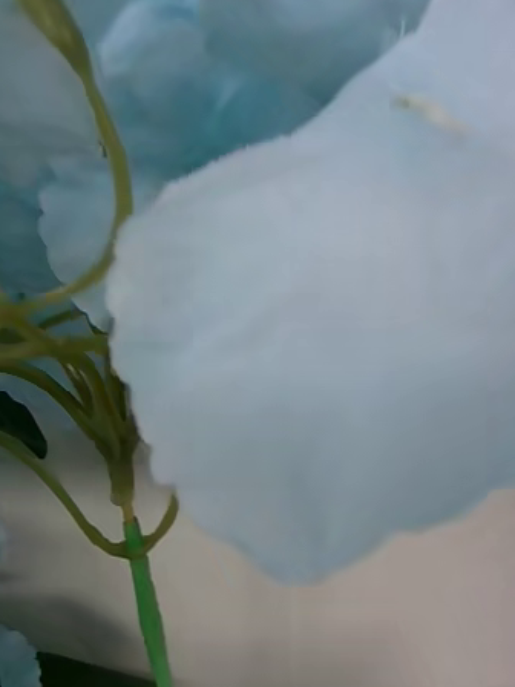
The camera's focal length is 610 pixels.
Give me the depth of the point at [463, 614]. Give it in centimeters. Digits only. 14.7
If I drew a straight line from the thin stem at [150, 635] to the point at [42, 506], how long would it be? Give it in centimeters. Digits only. 4.6
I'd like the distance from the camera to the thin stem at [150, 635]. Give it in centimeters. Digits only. 15.8
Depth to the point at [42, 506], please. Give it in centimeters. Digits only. 16.0
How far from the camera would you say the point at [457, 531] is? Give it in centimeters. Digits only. 14.6
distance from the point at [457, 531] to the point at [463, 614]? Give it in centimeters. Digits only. 2.2
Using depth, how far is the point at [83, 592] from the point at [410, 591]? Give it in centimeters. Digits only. 8.8
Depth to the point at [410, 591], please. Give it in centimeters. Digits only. 14.8
